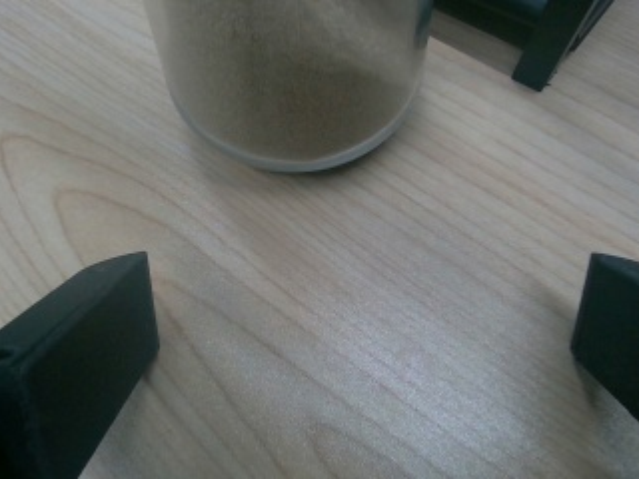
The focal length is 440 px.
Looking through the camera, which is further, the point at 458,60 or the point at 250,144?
the point at 458,60

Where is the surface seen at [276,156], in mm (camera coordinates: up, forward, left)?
(15, 80, 8)

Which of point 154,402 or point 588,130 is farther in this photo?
point 588,130

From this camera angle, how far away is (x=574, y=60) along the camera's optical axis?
10.5 cm

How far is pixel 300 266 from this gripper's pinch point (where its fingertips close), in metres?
0.03

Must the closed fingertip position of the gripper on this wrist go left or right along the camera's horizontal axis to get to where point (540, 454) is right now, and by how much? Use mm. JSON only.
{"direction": "right", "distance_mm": 25}

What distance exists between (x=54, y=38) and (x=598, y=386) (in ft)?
0.47

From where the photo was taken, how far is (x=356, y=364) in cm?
7.4

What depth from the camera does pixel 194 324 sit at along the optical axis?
0.254 feet

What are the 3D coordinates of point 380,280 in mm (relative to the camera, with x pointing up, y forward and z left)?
(-8, 81, -11)

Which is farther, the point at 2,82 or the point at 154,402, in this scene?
the point at 2,82

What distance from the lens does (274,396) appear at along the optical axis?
7.2 cm

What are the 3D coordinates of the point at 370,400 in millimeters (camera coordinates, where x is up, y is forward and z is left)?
(-27, 72, -8)

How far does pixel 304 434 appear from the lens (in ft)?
0.23

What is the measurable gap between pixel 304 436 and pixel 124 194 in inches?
2.32

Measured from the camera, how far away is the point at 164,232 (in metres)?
0.09

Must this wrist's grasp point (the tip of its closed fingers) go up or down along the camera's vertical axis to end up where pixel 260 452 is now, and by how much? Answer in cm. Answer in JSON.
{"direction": "down", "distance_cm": 2.7}

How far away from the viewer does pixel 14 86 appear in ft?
0.34

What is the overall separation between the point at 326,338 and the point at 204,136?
43 mm

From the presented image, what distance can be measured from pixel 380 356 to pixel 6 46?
11.7 centimetres

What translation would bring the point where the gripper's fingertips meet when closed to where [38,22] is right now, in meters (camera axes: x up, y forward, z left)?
(0.063, 0.000, 0.083)

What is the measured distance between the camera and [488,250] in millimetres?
83

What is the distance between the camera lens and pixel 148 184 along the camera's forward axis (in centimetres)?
9.0

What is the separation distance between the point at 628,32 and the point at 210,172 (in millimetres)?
111

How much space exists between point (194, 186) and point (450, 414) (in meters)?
0.07
